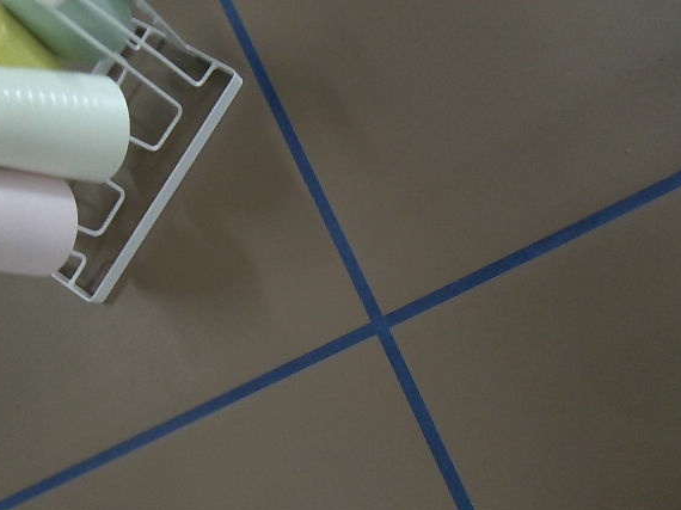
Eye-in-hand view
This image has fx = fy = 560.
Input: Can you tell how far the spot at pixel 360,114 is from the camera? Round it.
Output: ~45 cm
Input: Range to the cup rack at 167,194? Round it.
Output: ~47 cm
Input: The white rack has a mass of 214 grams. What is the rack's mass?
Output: The rack's mass is 214 grams.
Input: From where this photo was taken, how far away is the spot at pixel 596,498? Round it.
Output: ~34 cm
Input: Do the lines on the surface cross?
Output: Yes, they do.
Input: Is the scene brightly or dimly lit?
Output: Dimly lit.
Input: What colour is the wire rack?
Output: White.
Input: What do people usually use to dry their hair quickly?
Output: A hair dryer.
